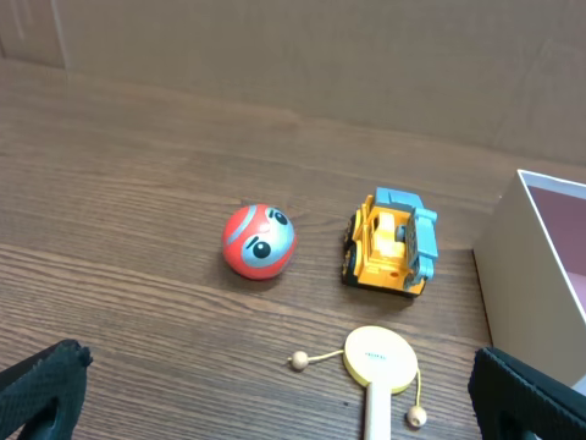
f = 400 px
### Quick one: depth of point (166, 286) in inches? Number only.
12.0

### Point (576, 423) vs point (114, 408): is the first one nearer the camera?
Yes.

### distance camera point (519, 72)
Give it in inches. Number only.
21.1

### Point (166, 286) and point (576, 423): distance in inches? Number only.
11.1

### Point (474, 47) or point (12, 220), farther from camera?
point (474, 47)

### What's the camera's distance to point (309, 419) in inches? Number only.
9.5

